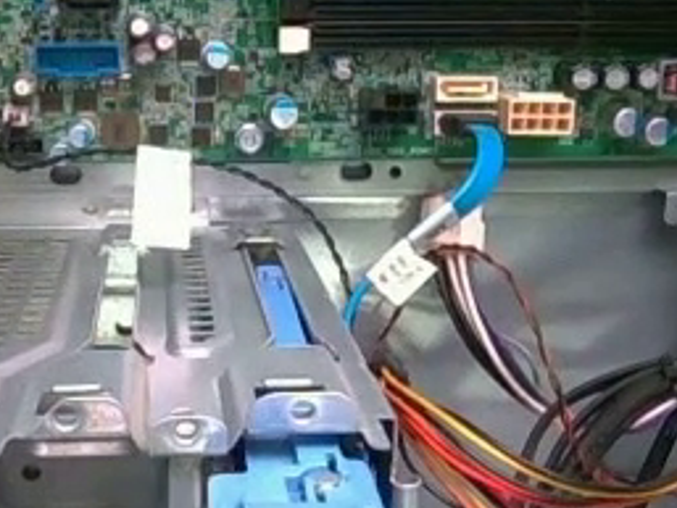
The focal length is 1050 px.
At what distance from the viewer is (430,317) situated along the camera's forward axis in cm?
32.0

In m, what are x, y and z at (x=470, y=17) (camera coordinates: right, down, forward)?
(0.035, -0.064, 0.287)

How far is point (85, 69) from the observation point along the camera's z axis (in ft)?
0.899

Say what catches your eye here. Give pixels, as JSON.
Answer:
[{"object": "cables", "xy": [554, 440]}]

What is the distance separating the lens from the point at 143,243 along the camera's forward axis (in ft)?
0.769

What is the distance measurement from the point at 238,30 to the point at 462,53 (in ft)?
0.203

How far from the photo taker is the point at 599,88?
0.987 feet

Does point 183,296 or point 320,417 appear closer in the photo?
point 320,417

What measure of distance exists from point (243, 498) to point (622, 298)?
21.6 centimetres

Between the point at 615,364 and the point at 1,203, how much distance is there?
0.196m

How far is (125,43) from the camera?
10.82 inches

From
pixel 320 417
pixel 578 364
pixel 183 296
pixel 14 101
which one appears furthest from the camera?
pixel 578 364

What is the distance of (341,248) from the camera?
305 millimetres

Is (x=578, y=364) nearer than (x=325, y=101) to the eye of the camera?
No

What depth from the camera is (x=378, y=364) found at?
1.003ft

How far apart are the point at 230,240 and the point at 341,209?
4.1cm

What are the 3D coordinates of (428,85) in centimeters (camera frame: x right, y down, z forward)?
(2.4, -4.7, 29.2)

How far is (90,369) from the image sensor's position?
177 mm
